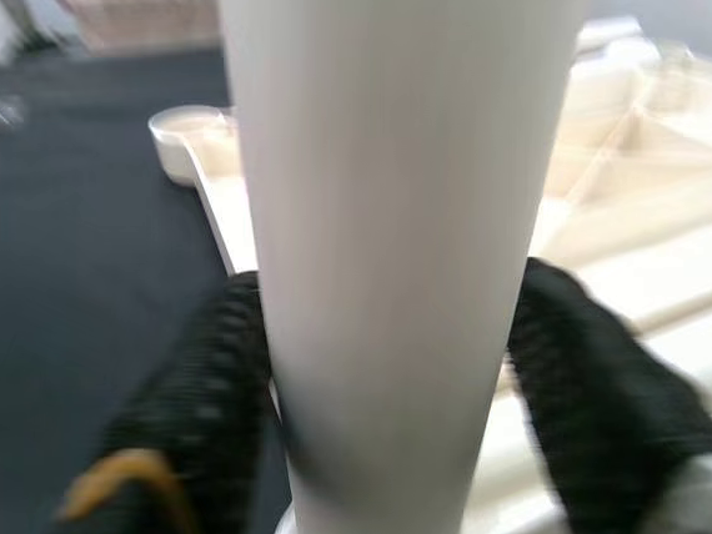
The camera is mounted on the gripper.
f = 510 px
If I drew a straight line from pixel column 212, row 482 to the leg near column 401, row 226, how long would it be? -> around 38mm
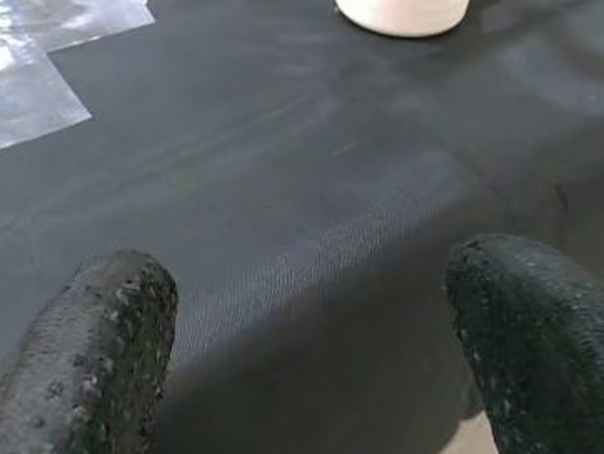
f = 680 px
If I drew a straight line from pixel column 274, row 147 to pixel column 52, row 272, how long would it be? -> around 78mm
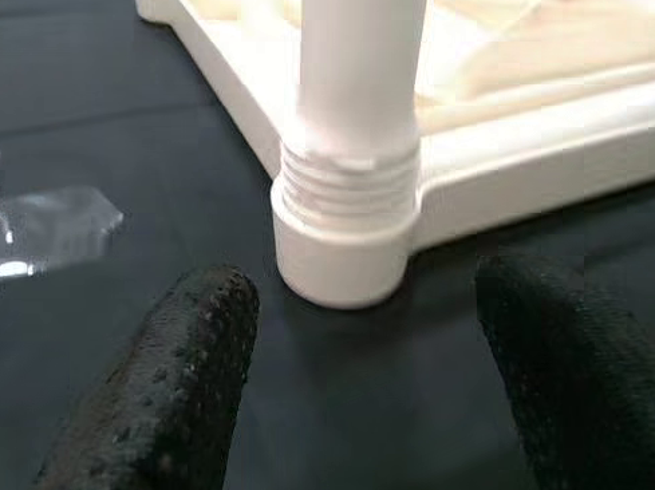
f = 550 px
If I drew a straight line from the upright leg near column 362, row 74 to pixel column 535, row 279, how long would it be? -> around 90mm
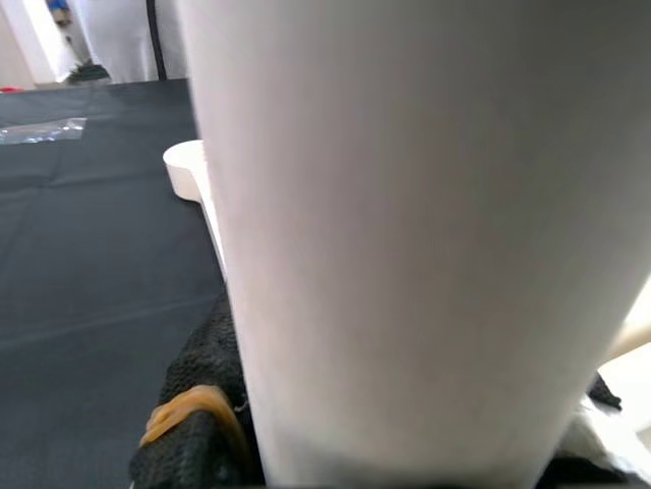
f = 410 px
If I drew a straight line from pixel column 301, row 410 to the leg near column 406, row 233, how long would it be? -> around 33mm
